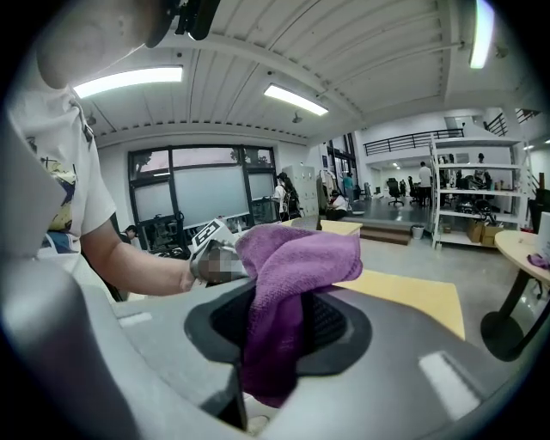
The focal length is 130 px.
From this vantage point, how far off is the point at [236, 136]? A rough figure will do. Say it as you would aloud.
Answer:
eight feet
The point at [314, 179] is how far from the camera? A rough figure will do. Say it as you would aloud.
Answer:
twelve feet
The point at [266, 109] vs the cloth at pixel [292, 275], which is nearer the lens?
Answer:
the cloth at pixel [292, 275]
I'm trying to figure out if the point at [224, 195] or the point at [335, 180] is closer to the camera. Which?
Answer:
the point at [224, 195]
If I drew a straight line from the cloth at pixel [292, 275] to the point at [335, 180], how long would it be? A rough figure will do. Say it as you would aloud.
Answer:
sixteen feet
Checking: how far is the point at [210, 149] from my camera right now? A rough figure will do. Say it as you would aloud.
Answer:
nine feet
